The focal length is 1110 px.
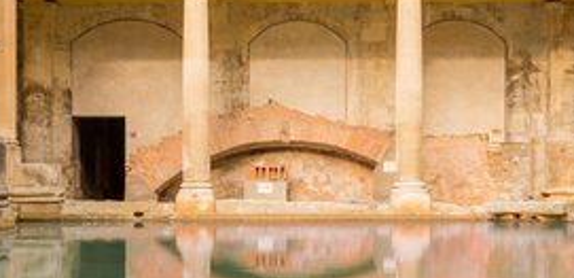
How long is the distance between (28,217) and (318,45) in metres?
9.74

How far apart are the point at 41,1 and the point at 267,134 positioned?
21.4ft

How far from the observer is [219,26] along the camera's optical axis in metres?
28.6

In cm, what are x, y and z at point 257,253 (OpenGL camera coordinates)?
(-34, -133, -1289)

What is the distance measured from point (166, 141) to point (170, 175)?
1.01 metres

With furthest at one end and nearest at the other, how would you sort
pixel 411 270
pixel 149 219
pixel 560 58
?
pixel 560 58
pixel 149 219
pixel 411 270

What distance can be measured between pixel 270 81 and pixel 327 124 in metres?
1.89

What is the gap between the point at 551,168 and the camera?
2742 cm

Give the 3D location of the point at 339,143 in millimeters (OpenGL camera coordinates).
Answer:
(1333, -109, -27870)

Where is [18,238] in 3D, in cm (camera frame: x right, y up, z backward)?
(-378, -140, -1569)

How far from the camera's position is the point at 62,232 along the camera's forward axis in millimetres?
17761

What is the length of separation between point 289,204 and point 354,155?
3.97 m

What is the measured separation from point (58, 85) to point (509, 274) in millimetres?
20741

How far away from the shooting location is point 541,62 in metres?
28.2

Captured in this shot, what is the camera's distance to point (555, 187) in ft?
85.1

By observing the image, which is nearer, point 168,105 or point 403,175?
point 403,175

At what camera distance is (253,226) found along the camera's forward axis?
21.0 m

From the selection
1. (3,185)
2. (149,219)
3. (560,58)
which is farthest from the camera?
(560,58)

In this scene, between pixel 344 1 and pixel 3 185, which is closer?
pixel 3 185

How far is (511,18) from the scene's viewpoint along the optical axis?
28.3 meters

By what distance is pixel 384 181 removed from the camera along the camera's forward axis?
27.7 metres

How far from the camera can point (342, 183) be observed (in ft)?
92.7

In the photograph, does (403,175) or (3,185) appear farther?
(403,175)
